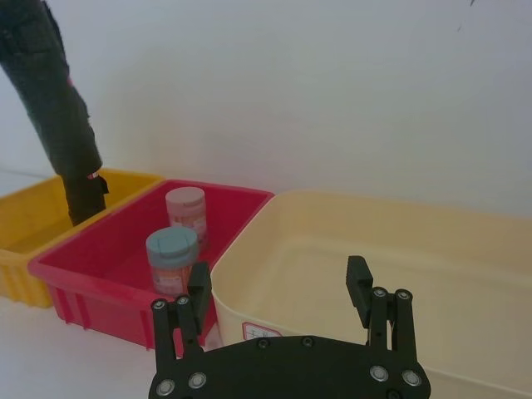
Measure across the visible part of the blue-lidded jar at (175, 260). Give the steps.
True size ≈ 4.2 cm
Opposite edges: (151, 264), (196, 258)
Size in the image = sqrt((196 - 151)^2 + (264 - 258)^2) = 45 px
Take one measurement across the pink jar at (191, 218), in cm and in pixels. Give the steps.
True size ≈ 4.4 cm
Opposite edges: (169, 219), (205, 218)
Size in the image = sqrt((205 - 169)^2 + (219 - 218)^2) = 36 px
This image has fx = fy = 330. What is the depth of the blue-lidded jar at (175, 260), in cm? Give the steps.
Depth = focal length * true size / size in the image = 330 * 4.2 / 45 = 30.8 cm
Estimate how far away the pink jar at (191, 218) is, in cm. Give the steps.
Depth = focal length * true size / size in the image = 330 * 4.4 / 36 = 40.3 cm
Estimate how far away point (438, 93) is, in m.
0.40
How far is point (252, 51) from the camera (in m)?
0.46
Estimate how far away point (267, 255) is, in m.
0.41
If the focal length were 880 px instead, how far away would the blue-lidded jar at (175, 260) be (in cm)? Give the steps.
Depth = focal length * true size / size in the image = 880 * 4.2 / 45 = 82.1 cm
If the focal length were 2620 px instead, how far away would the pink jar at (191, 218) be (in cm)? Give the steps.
Depth = focal length * true size / size in the image = 2620 * 4.4 / 36 = 320.2 cm
